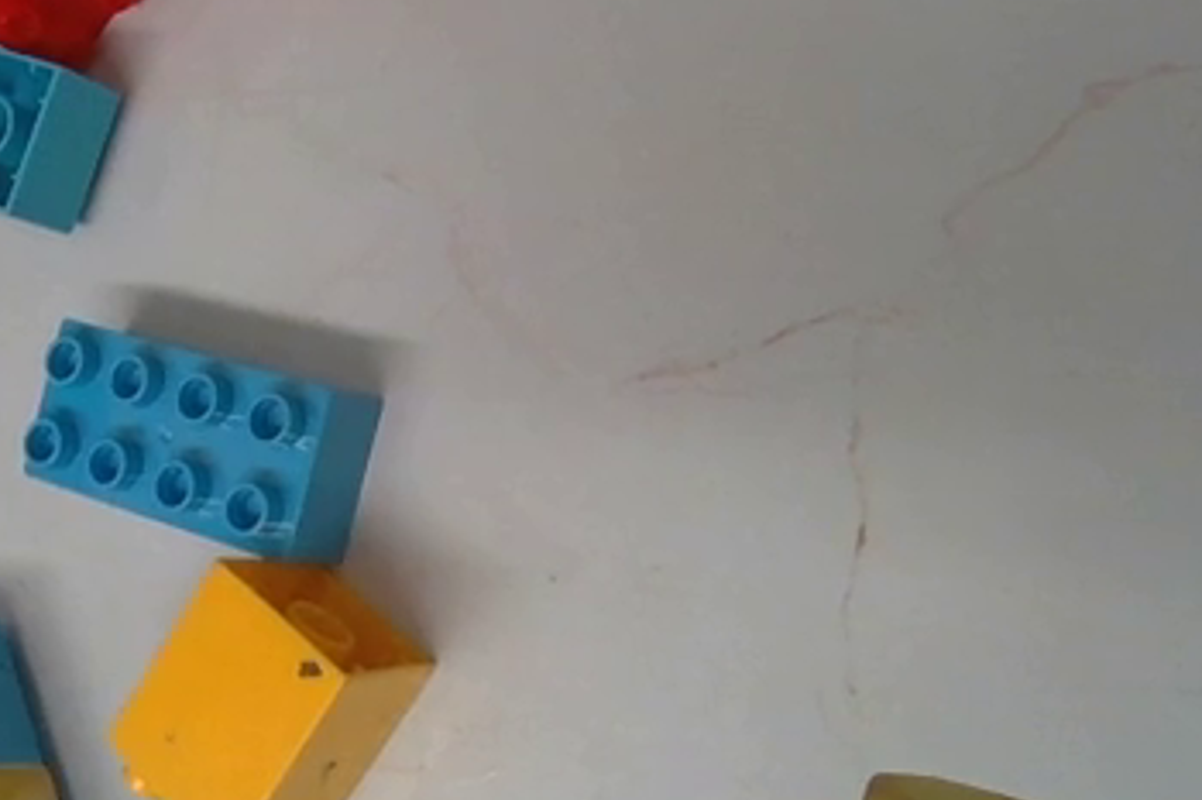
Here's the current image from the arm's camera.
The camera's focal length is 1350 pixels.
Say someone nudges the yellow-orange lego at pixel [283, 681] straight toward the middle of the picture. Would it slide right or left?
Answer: right
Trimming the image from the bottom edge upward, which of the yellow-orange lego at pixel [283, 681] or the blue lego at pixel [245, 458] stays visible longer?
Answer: the blue lego
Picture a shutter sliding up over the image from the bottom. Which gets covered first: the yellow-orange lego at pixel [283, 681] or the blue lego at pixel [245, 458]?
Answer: the yellow-orange lego
